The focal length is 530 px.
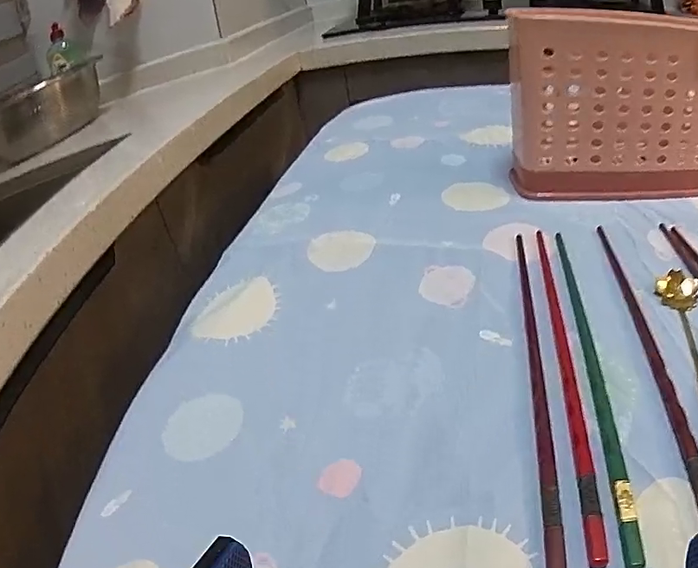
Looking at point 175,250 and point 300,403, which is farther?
point 175,250

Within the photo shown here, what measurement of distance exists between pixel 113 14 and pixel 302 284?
0.81 metres

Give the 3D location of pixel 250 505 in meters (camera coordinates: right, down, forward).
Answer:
(-0.047, 0.096, 0.222)

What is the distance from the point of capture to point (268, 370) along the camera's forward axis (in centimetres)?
29.4

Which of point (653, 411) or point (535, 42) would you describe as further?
point (535, 42)

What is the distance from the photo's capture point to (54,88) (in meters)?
0.78

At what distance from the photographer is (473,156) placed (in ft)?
1.56

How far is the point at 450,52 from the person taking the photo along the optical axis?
872 mm

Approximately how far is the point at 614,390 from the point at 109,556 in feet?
0.85

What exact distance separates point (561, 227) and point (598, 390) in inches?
6.15

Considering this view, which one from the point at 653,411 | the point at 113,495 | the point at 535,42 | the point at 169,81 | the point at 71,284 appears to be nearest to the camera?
the point at 653,411

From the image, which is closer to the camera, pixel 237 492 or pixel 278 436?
pixel 237 492

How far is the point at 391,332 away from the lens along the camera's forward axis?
0.30 m

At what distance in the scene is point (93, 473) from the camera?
0.41 metres

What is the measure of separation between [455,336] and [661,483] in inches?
5.25

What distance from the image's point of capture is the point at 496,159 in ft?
1.51

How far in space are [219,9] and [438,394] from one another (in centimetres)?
93.1

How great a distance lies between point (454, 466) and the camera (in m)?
0.21

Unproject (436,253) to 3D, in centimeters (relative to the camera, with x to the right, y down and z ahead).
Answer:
(5.7, -2.0, 35.1)

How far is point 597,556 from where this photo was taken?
0.527 feet

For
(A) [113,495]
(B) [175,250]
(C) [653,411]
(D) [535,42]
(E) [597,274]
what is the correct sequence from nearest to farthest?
(C) [653,411], (A) [113,495], (E) [597,274], (D) [535,42], (B) [175,250]

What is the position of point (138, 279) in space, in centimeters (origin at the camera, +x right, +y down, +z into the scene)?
(-21.1, -1.1, 50.6)

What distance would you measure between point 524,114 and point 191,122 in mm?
386
